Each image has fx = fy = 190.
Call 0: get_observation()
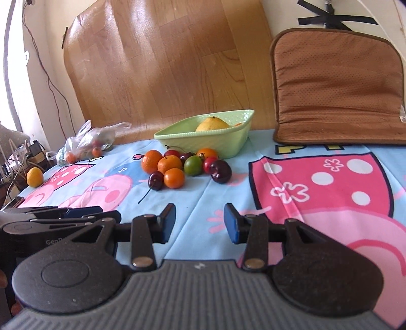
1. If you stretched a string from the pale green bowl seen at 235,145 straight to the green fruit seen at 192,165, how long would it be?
~7.7 cm
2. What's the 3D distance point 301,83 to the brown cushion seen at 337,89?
~8.9 cm
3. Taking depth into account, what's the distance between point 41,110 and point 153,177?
~77.2 cm
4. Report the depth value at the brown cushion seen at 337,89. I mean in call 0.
~31.1 cm
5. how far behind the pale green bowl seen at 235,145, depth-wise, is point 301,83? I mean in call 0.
~5.5 cm
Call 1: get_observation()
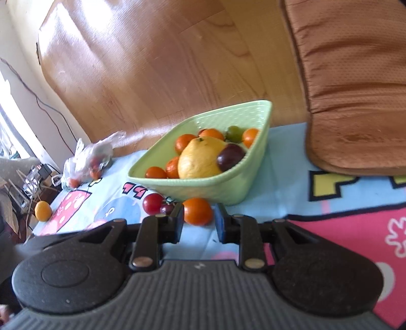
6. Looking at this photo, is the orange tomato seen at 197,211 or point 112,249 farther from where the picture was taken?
the orange tomato seen at 197,211
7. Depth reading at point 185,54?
~28.5 cm
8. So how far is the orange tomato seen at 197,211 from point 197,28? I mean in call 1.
~26.2 cm
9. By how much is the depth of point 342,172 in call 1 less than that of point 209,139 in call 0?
14.7 cm
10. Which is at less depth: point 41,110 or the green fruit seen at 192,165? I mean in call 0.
the green fruit seen at 192,165
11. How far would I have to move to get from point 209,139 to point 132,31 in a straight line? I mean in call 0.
~42.1 cm
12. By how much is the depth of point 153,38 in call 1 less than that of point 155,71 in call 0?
19.3 cm
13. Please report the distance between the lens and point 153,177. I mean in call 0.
~25.3 cm
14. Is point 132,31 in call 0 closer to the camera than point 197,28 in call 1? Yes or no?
no
